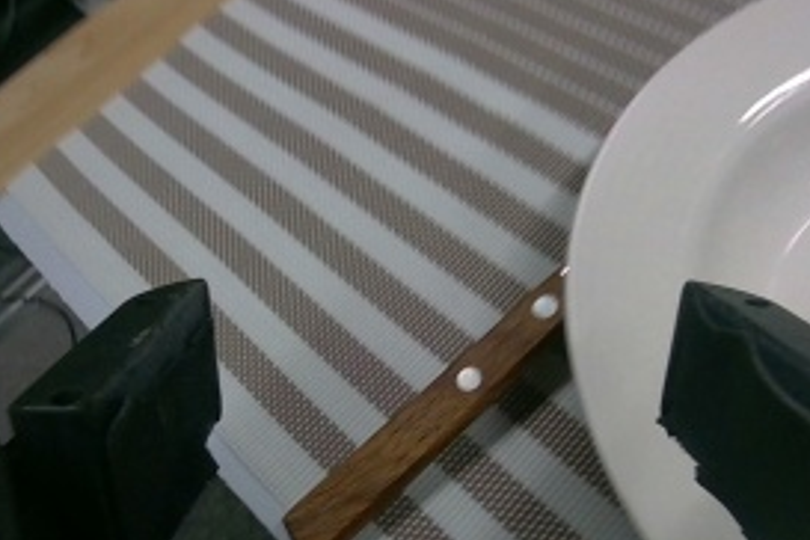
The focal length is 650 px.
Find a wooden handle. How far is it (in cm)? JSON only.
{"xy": [363, 485], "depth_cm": 16.7}
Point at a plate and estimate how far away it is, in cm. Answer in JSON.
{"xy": [808, 176], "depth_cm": 17.5}
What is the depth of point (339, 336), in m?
0.198
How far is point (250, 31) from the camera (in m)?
0.271
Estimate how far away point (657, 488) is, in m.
0.125
